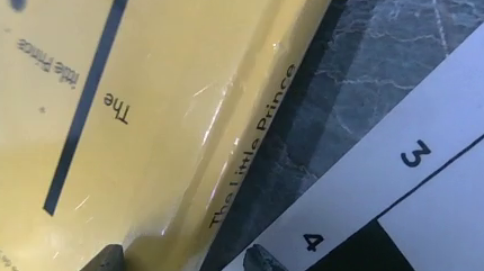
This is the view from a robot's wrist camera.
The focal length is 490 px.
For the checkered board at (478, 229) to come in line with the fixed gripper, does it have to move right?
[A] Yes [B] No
B
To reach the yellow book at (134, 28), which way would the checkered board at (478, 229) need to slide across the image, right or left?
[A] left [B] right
A
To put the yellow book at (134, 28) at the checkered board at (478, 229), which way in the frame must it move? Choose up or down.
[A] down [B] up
A
